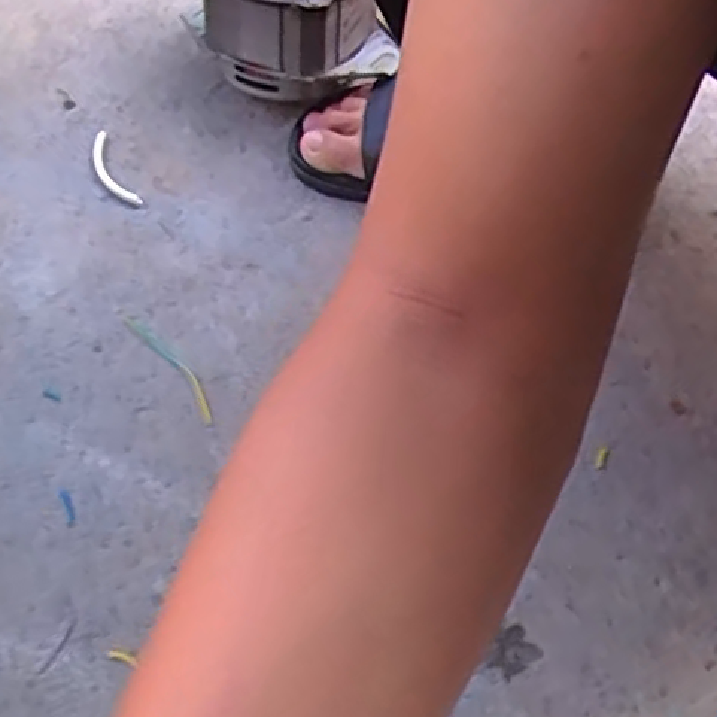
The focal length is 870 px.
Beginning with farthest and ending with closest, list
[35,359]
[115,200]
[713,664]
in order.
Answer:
1. [115,200]
2. [35,359]
3. [713,664]

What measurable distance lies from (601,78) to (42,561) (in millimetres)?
418

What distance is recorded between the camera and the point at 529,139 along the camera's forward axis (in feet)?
0.702

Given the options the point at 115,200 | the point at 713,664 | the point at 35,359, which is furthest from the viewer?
the point at 115,200

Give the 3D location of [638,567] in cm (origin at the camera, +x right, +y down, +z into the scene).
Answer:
(16.5, 12.3, 52.7)

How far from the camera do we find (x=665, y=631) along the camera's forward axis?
510mm

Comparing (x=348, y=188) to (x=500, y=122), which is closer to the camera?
(x=500, y=122)

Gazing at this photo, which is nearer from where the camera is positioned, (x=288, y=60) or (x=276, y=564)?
(x=276, y=564)

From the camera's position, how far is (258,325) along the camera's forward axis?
591 millimetres

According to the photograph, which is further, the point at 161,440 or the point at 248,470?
the point at 161,440

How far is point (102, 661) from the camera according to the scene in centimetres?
47.0

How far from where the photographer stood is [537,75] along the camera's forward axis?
205mm

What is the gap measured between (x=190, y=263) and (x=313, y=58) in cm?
17.2

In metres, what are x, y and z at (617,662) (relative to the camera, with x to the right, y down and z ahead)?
(0.145, 0.170, 0.499)

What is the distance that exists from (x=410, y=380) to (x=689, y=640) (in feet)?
1.144

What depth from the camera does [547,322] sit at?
247 millimetres

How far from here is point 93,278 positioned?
59.9cm

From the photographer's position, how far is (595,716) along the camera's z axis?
0.484 m

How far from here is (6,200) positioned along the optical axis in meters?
0.635

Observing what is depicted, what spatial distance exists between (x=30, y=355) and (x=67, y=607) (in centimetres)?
17.2

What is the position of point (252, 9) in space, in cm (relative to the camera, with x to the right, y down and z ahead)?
(-7.7, -25.3, 62.9)

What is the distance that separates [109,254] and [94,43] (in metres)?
0.238

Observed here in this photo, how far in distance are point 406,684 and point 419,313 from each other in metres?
0.100
